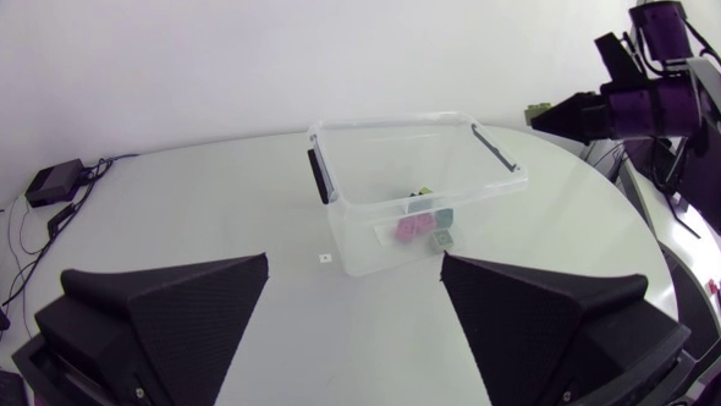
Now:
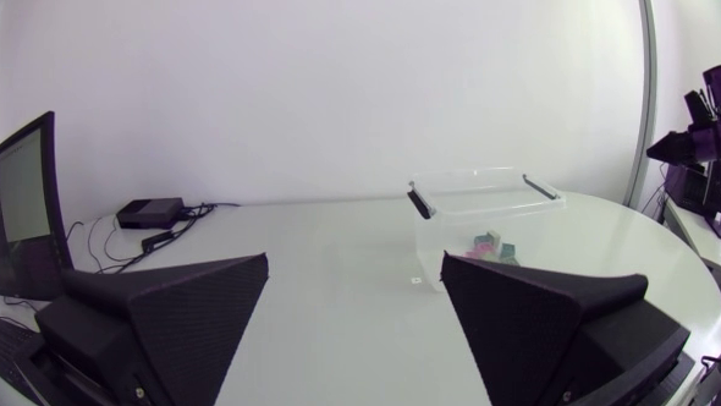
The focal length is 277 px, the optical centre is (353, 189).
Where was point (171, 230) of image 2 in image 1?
[72, 202]
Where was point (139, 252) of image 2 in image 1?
[46, 239]
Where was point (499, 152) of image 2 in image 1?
[441, 80]
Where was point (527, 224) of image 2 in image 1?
[470, 206]
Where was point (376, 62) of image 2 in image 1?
out of view
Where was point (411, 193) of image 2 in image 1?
[312, 154]
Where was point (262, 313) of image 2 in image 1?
hidden
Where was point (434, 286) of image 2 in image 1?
[346, 266]
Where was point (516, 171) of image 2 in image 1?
[461, 117]
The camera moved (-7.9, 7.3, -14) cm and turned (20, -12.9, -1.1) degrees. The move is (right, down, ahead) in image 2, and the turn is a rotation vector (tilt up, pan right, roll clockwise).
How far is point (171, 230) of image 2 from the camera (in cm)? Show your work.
Match in image 1: (72, 202)
Lens distortion: too large to triangulate
Estimated depth ≈ 67.7 cm
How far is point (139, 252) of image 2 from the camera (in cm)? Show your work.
Match in image 1: (46, 239)
Lens distortion: too large to triangulate
Estimated depth ≈ 57.8 cm
